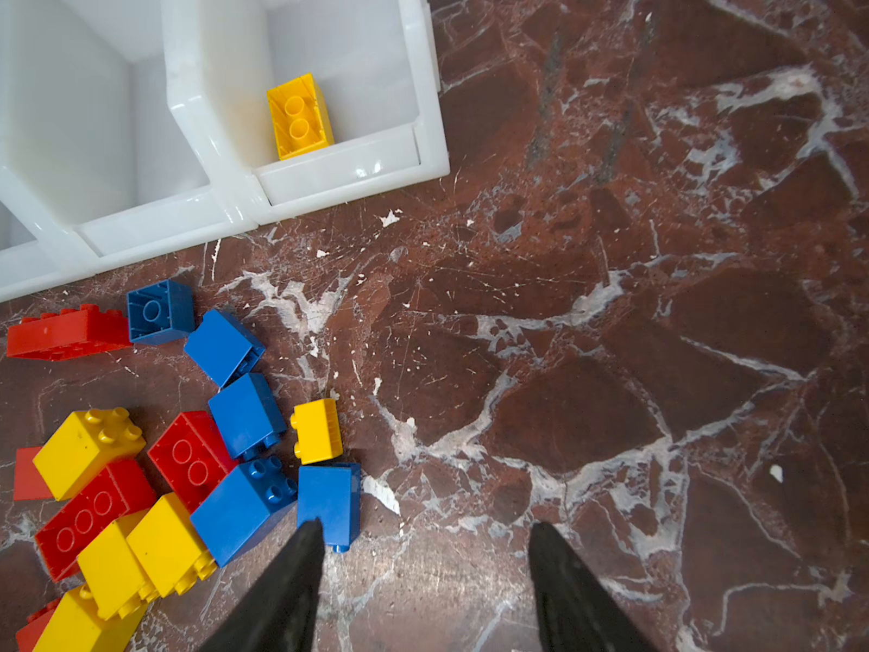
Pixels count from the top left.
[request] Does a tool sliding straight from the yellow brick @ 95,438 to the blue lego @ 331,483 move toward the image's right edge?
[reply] yes
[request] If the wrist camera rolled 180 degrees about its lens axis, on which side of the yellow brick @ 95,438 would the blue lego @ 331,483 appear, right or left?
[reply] left
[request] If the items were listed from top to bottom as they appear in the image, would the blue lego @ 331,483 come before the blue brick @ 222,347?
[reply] no
